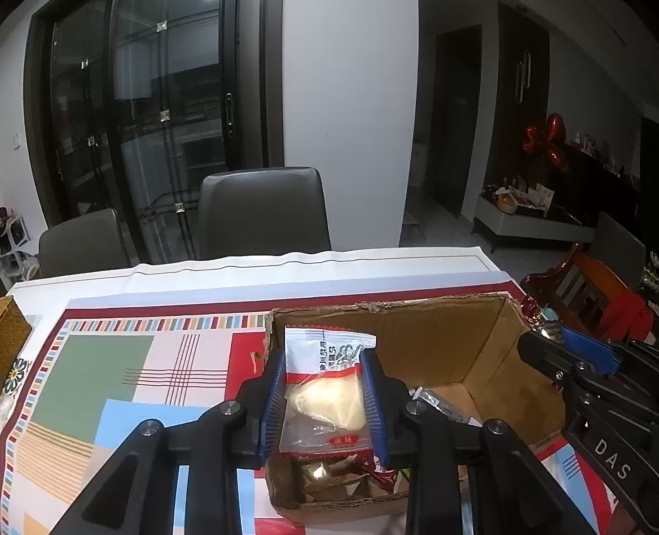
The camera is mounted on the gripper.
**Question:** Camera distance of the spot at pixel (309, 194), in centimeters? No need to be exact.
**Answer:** 79

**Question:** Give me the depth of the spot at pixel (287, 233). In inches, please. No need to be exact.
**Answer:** 31

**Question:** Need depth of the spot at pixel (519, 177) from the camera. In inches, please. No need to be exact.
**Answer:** 80

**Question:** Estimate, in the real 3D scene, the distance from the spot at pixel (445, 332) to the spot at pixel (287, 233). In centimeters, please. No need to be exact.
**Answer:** 62

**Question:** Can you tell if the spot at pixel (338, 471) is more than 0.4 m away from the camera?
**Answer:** nope

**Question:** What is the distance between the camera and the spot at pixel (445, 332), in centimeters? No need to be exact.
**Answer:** 24

